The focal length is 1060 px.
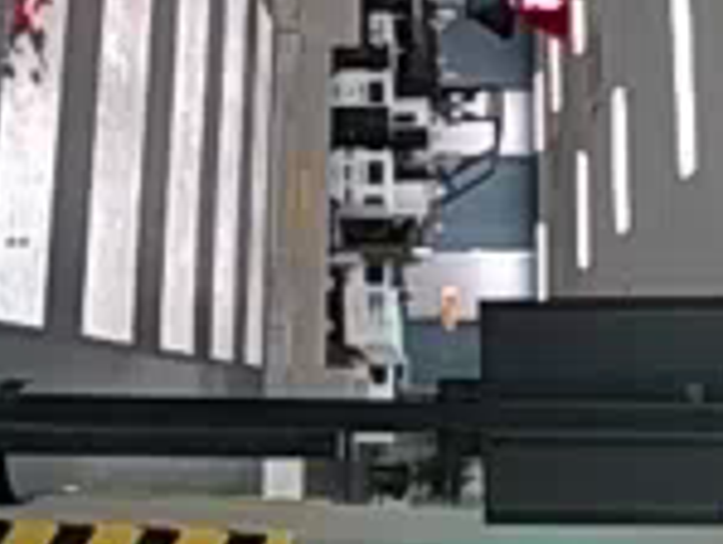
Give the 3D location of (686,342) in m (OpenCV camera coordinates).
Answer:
(0.484, 0.103, 1.611)

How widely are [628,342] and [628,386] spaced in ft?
0.22

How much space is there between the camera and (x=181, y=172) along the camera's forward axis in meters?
4.24

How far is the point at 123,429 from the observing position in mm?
1525

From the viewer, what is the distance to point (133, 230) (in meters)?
3.65

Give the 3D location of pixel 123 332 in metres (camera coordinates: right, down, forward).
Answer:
(-0.809, 0.201, 3.567)

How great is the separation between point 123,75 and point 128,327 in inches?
33.83

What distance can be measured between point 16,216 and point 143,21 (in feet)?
4.05

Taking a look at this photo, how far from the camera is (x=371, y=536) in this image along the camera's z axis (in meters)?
2.21

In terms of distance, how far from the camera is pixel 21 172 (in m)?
2.69

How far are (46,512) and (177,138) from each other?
198.8 centimetres

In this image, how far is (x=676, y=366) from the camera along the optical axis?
5.260ft

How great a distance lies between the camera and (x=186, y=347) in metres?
4.41

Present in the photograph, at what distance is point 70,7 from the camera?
2974 mm

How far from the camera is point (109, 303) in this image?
3.40 metres

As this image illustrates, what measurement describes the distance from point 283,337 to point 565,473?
4598 mm

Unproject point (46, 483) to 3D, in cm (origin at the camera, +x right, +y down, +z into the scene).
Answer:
(-84.2, 55.8, 282.0)
